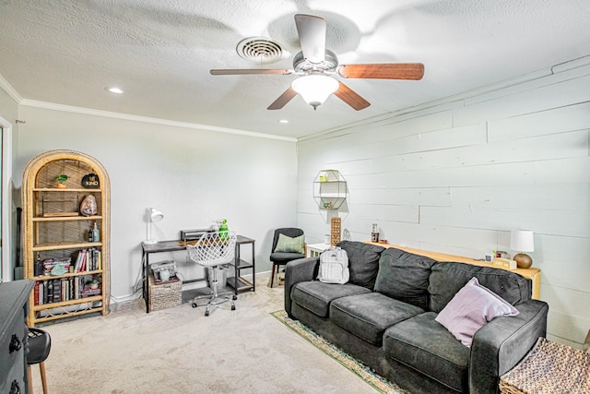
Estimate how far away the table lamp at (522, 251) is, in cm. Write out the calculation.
Edges: (522, 229), (522, 268)
Real size ≈ 31.6 cm
Size in pixels = 268 − 229 = 39 px
Focal length ≈ 290 px
Depth = focal length × real size / size in pixels = 290 × 31.6 / 39 = 235.0 cm
